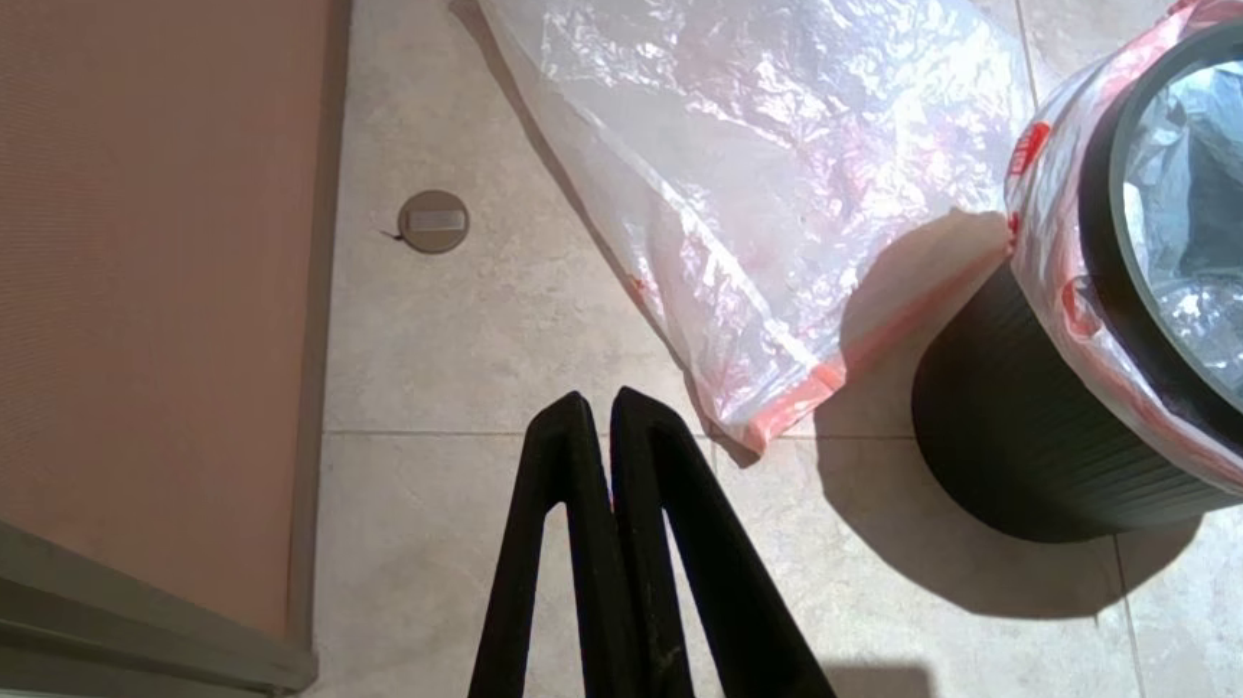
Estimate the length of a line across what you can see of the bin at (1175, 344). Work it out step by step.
Real size: about 28.0 cm
Edges: (1175, 43), (1175, 521)
Size in the image = 521 - 43 = 478 px
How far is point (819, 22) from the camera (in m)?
0.798
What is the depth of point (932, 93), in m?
0.793
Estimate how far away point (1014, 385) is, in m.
0.600
